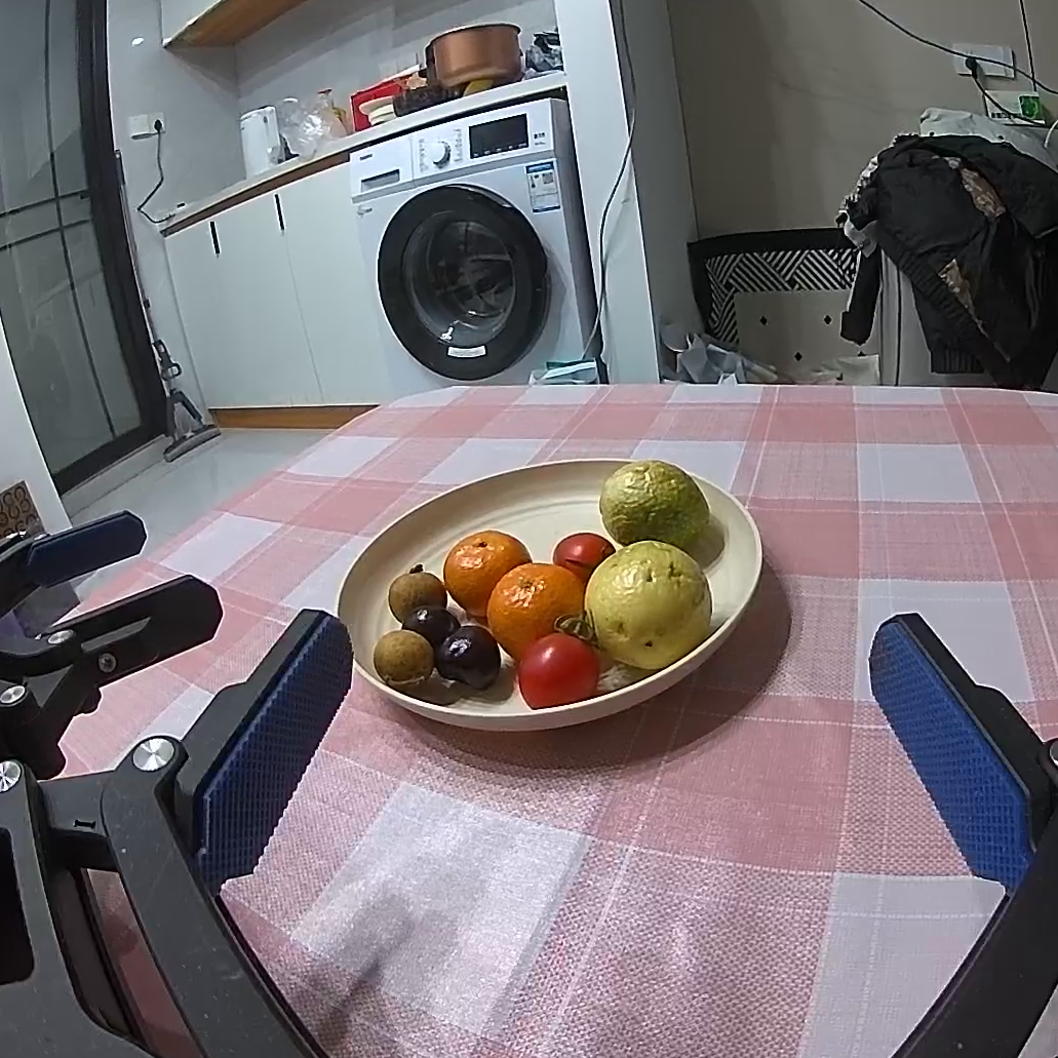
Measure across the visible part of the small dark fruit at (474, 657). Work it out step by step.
Physical span ≈ 2.5 cm
Edges: (443, 642), (500, 671)
Span in the image = sqrt((500 - 443)^2 + (671 - 642)^2) = 64 px
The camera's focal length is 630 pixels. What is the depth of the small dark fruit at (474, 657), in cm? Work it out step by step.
Distance = focal length * physical span / span in the image = 630 * 2.5 / 64 = 24.6 cm
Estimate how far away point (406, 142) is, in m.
1.383
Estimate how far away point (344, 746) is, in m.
0.218
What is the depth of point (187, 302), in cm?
213.6
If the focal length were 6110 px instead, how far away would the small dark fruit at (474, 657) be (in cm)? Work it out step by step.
Distance = focal length * physical span / span in the image = 6110 * 2.5 / 64 = 238.7 cm
